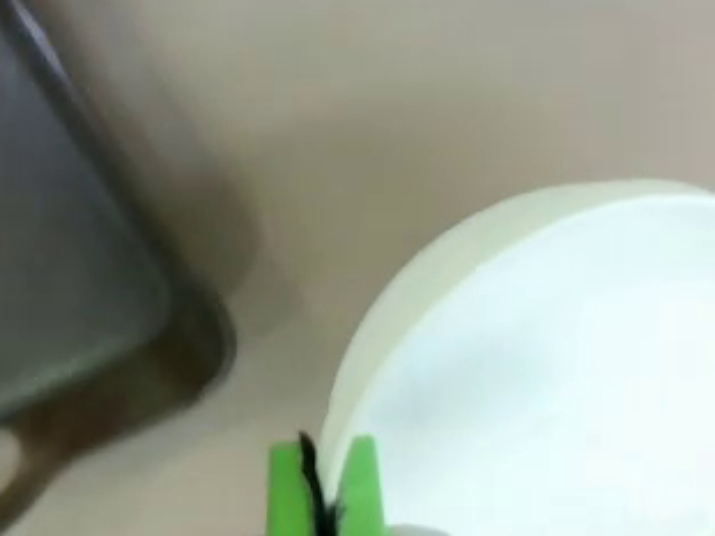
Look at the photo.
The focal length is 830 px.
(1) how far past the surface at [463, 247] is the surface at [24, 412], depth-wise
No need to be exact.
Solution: 6 in.
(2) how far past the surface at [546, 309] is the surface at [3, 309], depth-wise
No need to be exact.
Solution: 5 in.
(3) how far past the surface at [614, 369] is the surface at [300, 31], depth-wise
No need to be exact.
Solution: 3 in.
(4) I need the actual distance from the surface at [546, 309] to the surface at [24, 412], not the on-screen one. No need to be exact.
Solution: 8 in.
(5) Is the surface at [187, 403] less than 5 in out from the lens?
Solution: No.
